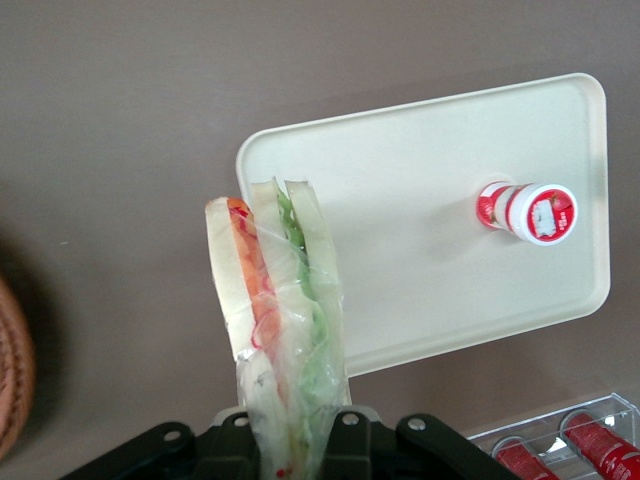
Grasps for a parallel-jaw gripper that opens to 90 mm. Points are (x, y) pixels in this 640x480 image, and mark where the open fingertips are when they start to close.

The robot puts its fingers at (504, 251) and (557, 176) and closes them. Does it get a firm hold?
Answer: Yes

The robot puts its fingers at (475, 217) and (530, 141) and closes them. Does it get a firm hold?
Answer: No

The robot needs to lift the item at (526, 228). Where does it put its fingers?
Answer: [[517, 250], [537, 171]]

